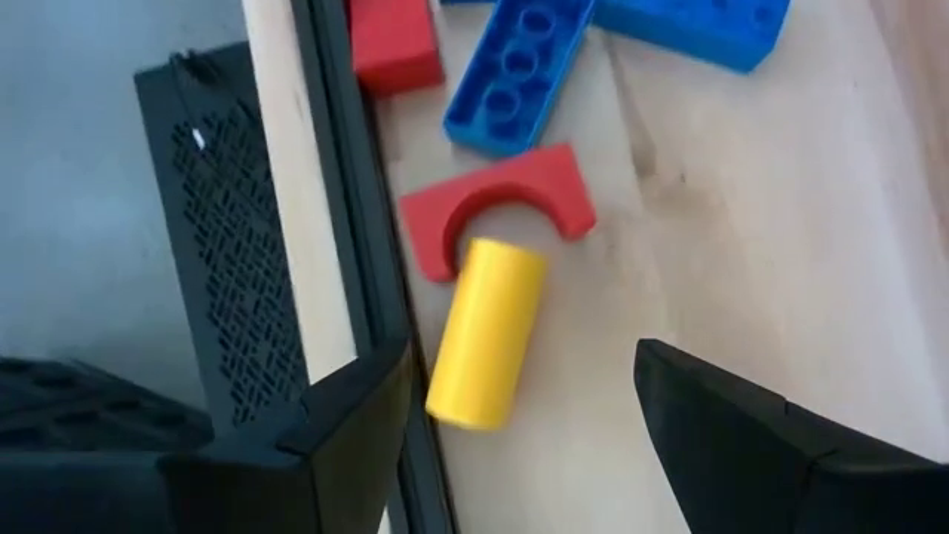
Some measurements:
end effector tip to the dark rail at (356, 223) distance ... 9.2 cm
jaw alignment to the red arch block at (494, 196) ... 0.5 cm to the left and 2.3 cm up
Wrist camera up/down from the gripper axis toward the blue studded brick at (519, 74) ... Up
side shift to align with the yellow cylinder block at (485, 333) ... 0.8 cm to the left
